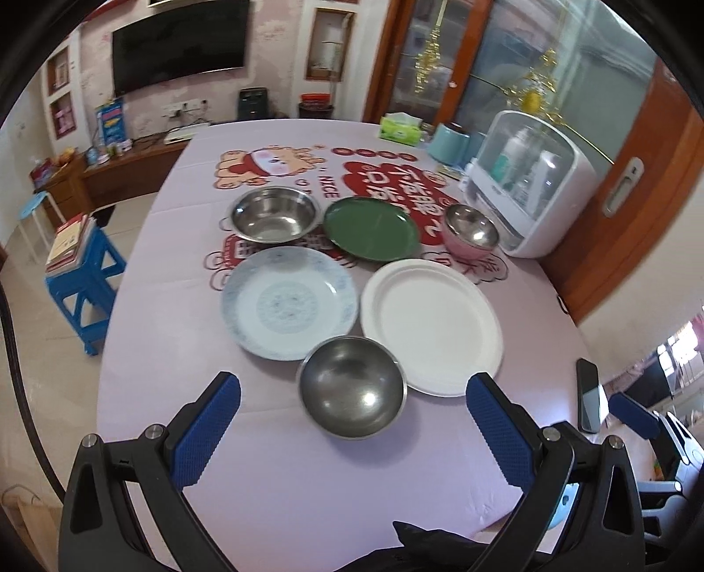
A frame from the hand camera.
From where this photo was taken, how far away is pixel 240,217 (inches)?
Roughly 16 inches.
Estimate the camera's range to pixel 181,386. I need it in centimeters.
Somewhere near 27 centimeters.
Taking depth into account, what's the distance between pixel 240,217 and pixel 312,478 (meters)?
That's roughly 0.40 meters.
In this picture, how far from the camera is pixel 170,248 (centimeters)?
39 centimeters, roughly.
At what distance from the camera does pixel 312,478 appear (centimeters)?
The camera is 25 centimeters from pixel 312,478.
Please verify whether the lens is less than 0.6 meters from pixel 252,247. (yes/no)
Yes.
